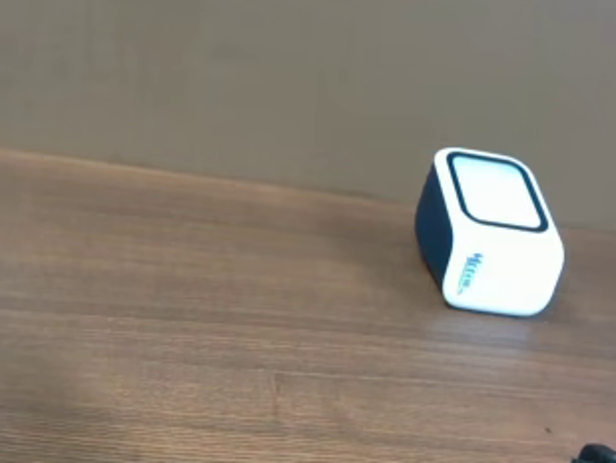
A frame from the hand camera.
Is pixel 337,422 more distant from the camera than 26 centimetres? yes
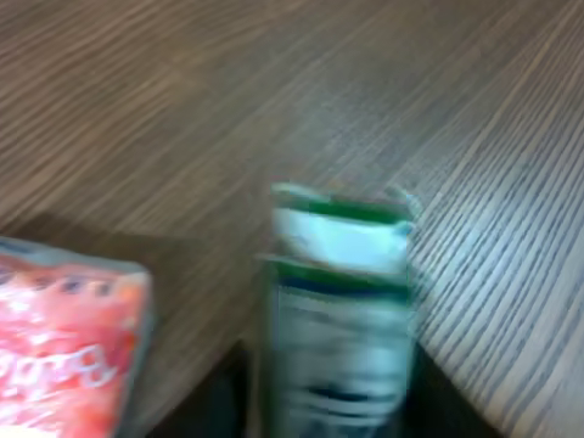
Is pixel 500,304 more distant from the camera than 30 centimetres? no
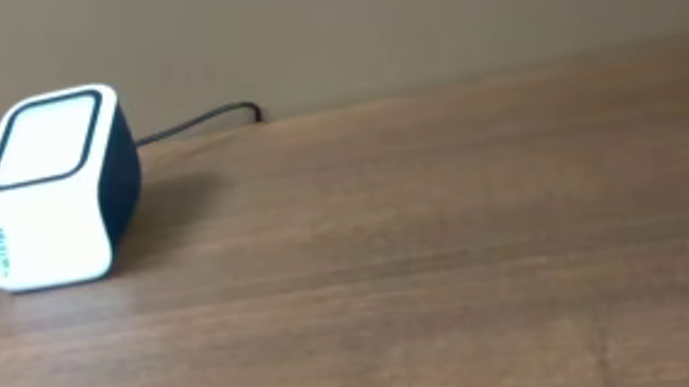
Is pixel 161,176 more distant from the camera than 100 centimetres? no
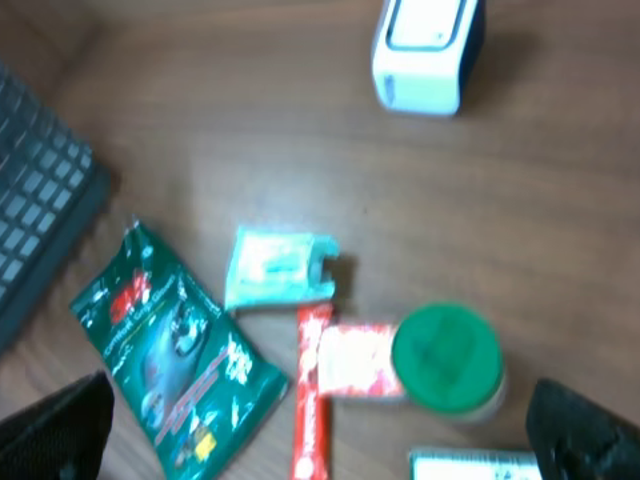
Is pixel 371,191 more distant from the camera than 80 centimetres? no
